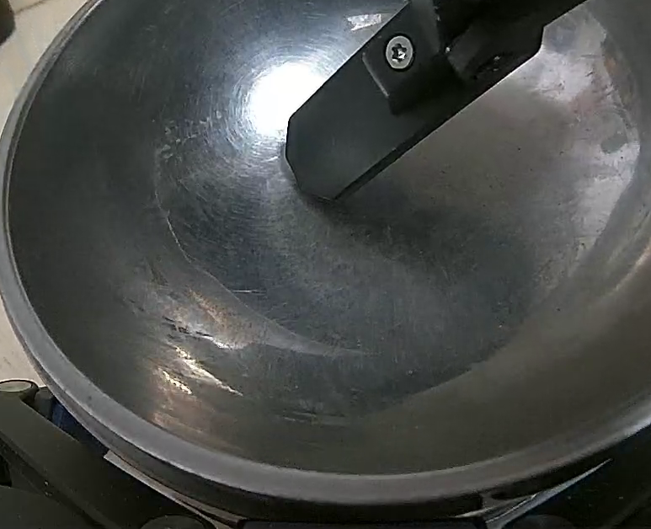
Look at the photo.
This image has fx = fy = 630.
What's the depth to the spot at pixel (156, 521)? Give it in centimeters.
about 7 cm
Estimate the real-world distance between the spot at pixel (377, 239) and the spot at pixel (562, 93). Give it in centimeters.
about 6 cm
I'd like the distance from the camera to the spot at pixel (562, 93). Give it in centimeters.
about 15 cm
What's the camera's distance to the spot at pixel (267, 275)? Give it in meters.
about 0.15 m
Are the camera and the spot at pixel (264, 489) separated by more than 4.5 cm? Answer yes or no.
yes
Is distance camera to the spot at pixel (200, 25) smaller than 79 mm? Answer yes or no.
no
